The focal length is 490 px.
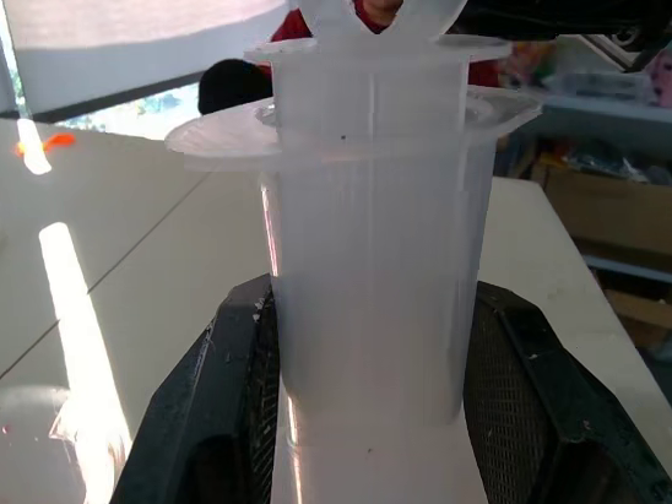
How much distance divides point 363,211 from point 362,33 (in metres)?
0.026

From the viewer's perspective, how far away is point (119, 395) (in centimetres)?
28.3

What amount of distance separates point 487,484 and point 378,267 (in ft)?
0.131

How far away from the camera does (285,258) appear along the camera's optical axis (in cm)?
8.3

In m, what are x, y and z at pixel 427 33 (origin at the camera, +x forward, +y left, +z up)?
(0.070, -0.013, 0.031)

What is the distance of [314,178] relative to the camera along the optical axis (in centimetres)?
7.5

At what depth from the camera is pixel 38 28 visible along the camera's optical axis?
93.4 centimetres

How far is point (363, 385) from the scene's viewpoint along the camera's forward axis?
8.7cm

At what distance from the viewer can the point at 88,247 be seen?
416 mm

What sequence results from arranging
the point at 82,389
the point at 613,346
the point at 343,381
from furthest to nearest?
the point at 613,346 > the point at 82,389 > the point at 343,381

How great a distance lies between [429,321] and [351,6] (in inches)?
2.01

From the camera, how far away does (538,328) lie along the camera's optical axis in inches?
2.89

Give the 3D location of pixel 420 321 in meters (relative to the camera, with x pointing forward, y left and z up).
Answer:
(0.082, -0.014, -0.012)

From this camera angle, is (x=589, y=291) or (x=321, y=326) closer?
(x=321, y=326)

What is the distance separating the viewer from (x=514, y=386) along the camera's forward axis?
0.069 meters

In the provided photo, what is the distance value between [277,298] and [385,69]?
0.043 meters

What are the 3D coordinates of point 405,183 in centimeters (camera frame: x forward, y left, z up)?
(7.4, -1.0, 1.0)

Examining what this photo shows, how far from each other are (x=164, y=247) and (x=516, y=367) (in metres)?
0.400

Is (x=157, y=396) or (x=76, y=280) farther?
(x=76, y=280)

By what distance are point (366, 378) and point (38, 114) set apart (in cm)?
112.8

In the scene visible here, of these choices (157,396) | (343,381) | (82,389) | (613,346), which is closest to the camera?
(157,396)

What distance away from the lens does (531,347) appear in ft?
0.230

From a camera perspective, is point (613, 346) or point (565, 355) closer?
point (565, 355)
